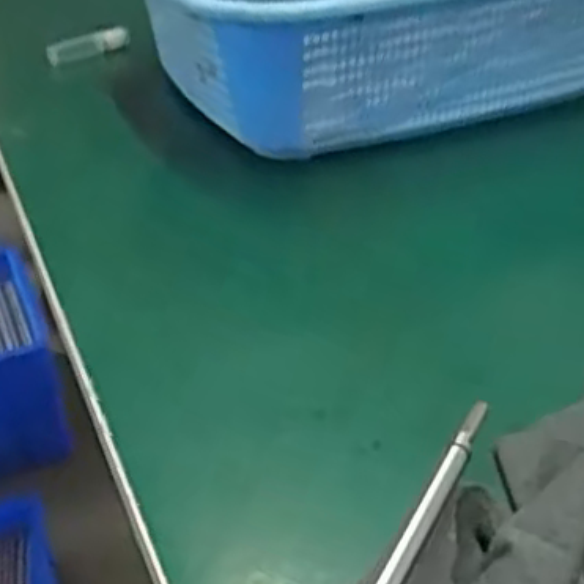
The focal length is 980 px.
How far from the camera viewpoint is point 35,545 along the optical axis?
1.16 metres

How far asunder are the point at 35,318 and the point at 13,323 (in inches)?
1.85

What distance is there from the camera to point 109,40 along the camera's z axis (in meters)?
0.64

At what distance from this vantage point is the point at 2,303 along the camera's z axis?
1.36m

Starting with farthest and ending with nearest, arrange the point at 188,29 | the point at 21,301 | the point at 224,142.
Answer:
the point at 21,301 > the point at 224,142 > the point at 188,29

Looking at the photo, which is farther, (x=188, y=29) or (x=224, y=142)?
(x=224, y=142)

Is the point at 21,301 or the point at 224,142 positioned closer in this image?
the point at 224,142

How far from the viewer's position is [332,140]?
522 mm

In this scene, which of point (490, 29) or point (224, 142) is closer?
point (490, 29)

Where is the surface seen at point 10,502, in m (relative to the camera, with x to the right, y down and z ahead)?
(-0.334, 0.251, 1.175)

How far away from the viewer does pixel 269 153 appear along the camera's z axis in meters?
0.52

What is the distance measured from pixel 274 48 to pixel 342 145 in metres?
0.08

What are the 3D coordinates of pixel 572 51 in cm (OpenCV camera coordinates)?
(15.5, -13.3, 54.3)

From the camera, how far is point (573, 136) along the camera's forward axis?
59.4 centimetres

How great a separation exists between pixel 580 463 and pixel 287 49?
252mm

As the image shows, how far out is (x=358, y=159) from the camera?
533mm

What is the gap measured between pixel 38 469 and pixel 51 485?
45 mm

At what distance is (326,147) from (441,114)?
0.208 ft

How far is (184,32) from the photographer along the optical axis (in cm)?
50.2

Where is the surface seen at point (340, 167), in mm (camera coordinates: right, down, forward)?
(27, -67, 532)

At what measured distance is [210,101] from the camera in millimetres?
526

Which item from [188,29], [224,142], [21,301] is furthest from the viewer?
[21,301]

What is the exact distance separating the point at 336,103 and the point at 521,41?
0.11 m
